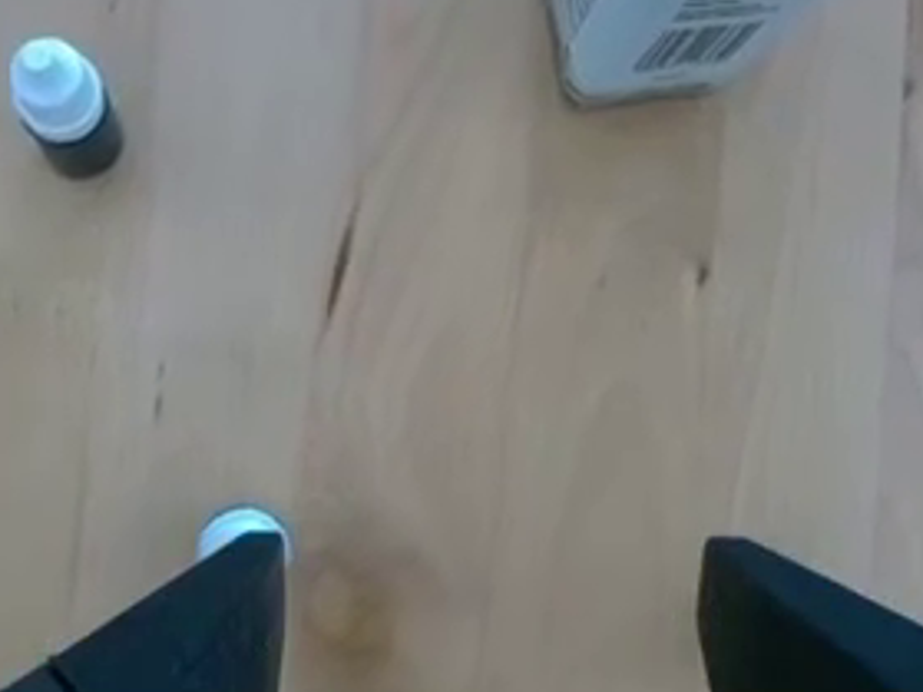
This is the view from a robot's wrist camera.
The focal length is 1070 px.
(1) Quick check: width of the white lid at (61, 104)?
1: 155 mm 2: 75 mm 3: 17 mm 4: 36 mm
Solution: 3
